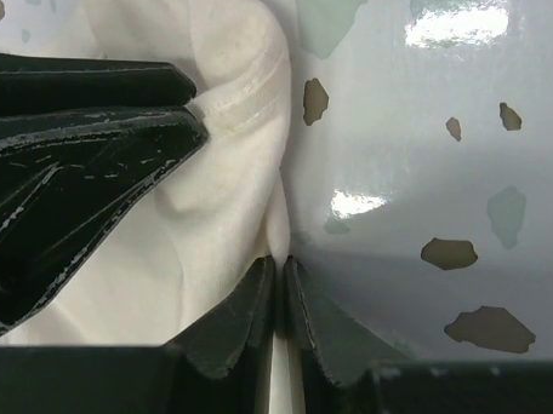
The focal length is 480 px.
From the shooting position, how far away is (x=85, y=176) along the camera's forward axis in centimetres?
12.0

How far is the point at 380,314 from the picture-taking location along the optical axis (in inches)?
5.24

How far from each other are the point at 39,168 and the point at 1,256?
1.09 inches

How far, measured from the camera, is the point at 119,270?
188mm

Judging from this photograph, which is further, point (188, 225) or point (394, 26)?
point (188, 225)

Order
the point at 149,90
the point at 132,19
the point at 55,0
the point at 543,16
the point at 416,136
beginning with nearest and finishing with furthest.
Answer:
the point at 543,16 < the point at 416,136 < the point at 149,90 < the point at 132,19 < the point at 55,0

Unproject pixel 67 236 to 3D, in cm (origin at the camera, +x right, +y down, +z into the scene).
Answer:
(-5.7, 0.8, 13.1)

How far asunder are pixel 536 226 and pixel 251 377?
0.07 m

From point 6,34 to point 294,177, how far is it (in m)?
0.20

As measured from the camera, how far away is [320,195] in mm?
136

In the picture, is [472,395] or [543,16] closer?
[472,395]

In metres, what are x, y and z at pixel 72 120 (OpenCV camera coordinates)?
(-0.048, -0.020, 0.112)

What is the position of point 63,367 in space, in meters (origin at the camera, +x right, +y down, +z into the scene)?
(-0.015, 0.011, 0.033)

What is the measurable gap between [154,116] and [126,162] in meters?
0.01

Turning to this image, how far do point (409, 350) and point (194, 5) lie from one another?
11.4 centimetres

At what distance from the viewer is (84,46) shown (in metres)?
0.18

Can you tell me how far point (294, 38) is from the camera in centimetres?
12.6

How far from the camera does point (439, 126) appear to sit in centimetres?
10.7

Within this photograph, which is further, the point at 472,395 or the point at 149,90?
the point at 149,90

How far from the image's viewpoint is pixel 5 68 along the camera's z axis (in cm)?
12.0

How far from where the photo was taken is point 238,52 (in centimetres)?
13.1

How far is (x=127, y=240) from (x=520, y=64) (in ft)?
0.47

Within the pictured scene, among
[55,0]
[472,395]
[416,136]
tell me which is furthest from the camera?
[55,0]
